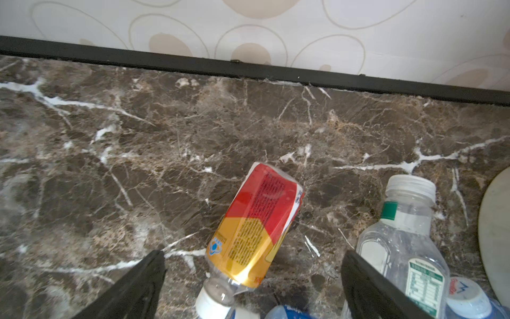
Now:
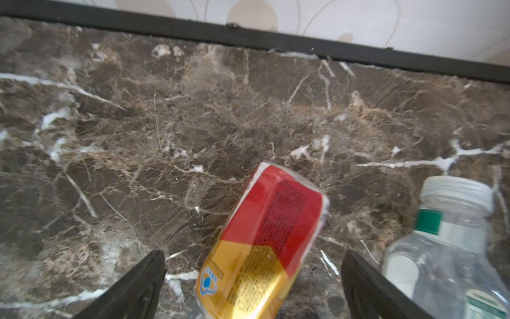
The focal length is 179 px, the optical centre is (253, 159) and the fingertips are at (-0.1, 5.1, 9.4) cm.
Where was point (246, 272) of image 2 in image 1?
[242, 236]
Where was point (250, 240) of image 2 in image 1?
[245, 214]
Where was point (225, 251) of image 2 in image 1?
[227, 224]
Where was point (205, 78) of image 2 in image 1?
[214, 102]
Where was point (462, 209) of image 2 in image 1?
[412, 199]
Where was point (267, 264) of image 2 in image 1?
[256, 231]
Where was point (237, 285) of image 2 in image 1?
[235, 246]
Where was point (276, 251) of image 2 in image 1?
[263, 222]
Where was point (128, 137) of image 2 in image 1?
[157, 145]
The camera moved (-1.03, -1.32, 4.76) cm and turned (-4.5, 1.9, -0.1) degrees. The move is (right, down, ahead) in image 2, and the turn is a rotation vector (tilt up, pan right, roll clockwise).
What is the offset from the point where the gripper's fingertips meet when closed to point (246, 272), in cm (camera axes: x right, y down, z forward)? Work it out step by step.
Same point in image 1: (242, 236)
Lens distortion: small
Without the rotation = (242, 236) rotated by (4.5, -1.9, 0.1) degrees = (236, 220)
Disparity in y = 220 - 272 = -52 px
Pixels from centre = 220 - 159 = 61 px
Depth = (focal length * move down - pixels from centre * move ahead) / disparity = (179 * (-1.32) - 61 * 4.76) / (-52) = (-236.28 - 290.36) / (-52) = -526.64 / (-52) = 10.1 cm
Right of the camera ≈ -0.4 cm
Down from the camera ≈ 6.0 cm
Offset = (right, down, depth) - fingertips = (-0.4, 6.0, 10.1) - (-0.1, 5.1, 9.4) = (-0.3, 0.9, 0.7) cm
Would the fingertips close on that exact spot? maybe
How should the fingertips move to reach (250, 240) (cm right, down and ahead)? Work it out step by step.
Same point in image 1: (245, 214)
Lens distortion: small
Without the rotation = (245, 214) rotated by (4.5, -1.9, 0.1) degrees = (239, 199)
Disparity in y = 199 - 240 = -41 px
Pixels from centre = 199 - 159 = 40 px
Depth = (focal length * move down - pixels from centre * move ahead) / disparity = (179 * (-1.32) - 40 * 4.76) / (-41) = (-236.28 - 190.4) / (-41) = -426.68 / (-41) = 10.4 cm
Right of the camera ≈ -0.1 cm
Down from the camera ≈ 4.4 cm
Offset = (right, down, depth) - fingertips = (-0.1, 4.4, 10.4) - (-0.1, 5.1, 9.4) = (0.0, -0.7, 1.0) cm
Would the fingertips close on that exact spot? maybe
